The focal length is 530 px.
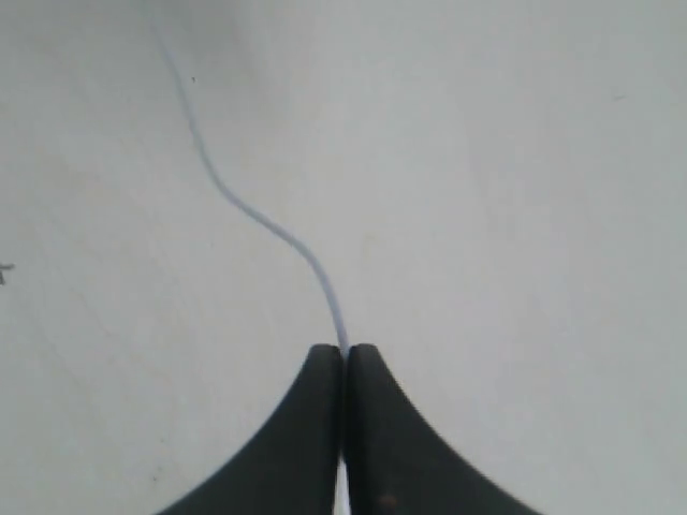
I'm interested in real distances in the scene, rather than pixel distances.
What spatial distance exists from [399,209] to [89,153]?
0.329ft

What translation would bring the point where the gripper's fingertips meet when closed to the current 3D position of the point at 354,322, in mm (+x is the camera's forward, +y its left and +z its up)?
(63, -5, 2)

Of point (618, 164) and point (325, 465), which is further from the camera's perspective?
point (618, 164)

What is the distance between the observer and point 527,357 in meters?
0.195

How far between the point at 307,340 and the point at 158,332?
0.049 meters

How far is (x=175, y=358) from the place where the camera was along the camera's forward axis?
0.175 metres

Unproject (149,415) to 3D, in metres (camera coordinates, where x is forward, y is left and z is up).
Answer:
(0.175, 0.063, -0.059)

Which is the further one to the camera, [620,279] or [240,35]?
[620,279]

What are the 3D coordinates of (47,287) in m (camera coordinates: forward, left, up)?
(0.166, 0.091, -0.016)

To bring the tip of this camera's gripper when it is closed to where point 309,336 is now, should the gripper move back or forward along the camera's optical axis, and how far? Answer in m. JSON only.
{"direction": "forward", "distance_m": 0.061}

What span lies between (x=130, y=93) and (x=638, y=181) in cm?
17.8

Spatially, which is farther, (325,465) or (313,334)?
(313,334)

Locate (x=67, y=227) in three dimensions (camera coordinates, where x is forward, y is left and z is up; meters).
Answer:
(0.165, 0.085, 0.003)

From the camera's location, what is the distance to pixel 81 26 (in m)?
0.158

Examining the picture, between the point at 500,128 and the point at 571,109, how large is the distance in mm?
27

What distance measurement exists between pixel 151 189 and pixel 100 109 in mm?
28

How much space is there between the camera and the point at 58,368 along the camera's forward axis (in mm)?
169

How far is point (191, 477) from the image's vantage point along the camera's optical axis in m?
0.179

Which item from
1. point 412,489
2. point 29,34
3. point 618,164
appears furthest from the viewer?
point 618,164

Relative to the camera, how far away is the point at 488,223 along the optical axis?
188mm

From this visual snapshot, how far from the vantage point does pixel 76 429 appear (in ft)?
0.564

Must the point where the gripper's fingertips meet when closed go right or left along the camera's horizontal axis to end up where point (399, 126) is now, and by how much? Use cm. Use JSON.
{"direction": "right", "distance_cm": 2.0}

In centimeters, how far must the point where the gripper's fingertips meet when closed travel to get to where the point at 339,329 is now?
6.2

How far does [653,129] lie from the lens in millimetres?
194

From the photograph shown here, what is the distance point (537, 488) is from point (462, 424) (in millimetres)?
40

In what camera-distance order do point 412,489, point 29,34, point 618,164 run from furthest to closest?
point 618,164
point 29,34
point 412,489

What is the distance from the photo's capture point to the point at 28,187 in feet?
0.530
